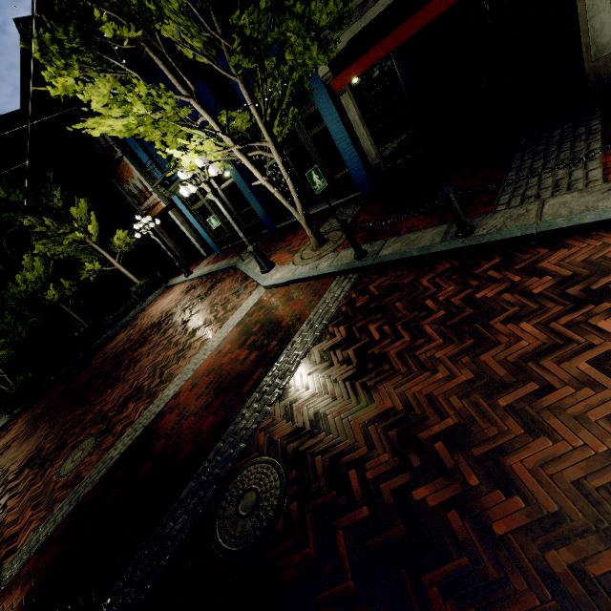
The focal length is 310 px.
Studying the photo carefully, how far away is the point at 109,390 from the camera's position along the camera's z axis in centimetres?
916

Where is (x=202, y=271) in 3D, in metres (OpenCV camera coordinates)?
(-5.02, -1.66, 14.95)

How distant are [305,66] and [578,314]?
4973 millimetres

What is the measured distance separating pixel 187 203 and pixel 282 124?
10.5 m

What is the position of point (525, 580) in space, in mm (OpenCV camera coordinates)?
(1338, 1675, 1857)

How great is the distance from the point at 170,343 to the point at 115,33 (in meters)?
7.25

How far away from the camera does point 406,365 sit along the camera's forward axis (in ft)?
12.0

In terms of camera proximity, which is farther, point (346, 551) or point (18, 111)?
point (18, 111)

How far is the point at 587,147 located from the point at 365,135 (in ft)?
18.1

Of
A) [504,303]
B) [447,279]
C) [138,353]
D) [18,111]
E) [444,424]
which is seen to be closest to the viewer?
[444,424]

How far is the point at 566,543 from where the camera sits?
1.88 metres

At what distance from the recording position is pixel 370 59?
6.13 metres

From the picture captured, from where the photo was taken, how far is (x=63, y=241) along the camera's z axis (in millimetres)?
14914

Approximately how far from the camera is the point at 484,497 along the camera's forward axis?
7.45 feet

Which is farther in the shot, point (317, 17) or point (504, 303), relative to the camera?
point (317, 17)

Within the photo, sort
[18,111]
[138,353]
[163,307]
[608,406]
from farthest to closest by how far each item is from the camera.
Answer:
[18,111]
[163,307]
[138,353]
[608,406]

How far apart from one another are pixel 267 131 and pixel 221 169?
5.67 feet

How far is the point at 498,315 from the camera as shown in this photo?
346cm

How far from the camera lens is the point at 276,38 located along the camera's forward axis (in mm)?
4531

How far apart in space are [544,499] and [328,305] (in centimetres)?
410

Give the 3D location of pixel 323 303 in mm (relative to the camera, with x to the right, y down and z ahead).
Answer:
(345, -47, 5961)

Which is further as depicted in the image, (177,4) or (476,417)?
(177,4)

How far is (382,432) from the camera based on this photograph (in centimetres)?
314
